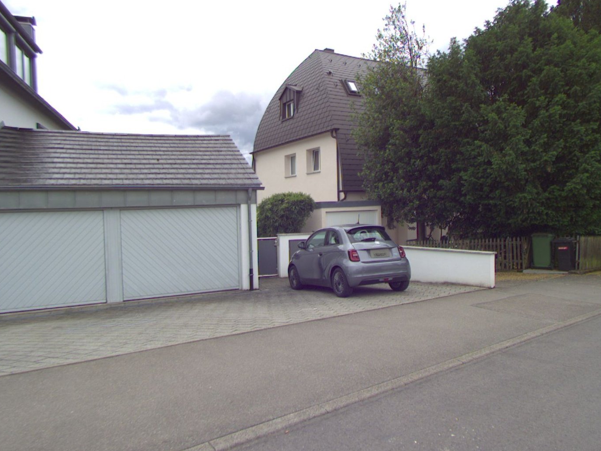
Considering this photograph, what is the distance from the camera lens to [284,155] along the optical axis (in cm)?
2436

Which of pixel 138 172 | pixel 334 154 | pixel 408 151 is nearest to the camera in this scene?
pixel 138 172

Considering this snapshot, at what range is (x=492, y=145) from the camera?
13154 mm

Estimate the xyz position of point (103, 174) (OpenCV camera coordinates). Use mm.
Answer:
(-4627, -1157, 10115)

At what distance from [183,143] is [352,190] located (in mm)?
8814

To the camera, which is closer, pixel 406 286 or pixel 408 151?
pixel 406 286

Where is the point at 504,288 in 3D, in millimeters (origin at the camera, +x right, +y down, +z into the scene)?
(4370, 1303, 9496)

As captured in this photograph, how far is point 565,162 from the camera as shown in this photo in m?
12.2

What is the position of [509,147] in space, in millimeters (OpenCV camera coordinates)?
(5923, -2110, 12446)

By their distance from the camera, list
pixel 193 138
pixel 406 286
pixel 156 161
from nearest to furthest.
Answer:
pixel 406 286 → pixel 156 161 → pixel 193 138

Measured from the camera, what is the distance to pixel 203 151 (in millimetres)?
12776

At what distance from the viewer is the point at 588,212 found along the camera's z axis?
1418 centimetres

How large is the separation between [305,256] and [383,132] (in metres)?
7.55

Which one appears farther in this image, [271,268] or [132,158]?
[271,268]

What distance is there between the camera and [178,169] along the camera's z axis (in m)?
11.1

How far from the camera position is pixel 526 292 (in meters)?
8.99

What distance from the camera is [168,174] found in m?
10.7

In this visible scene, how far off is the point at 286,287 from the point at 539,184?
24.8 feet

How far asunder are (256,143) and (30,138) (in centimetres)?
1640

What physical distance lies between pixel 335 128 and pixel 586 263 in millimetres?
10903

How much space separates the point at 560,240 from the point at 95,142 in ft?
44.3

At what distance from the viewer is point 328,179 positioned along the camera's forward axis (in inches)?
810

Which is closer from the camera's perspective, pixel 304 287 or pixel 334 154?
pixel 304 287
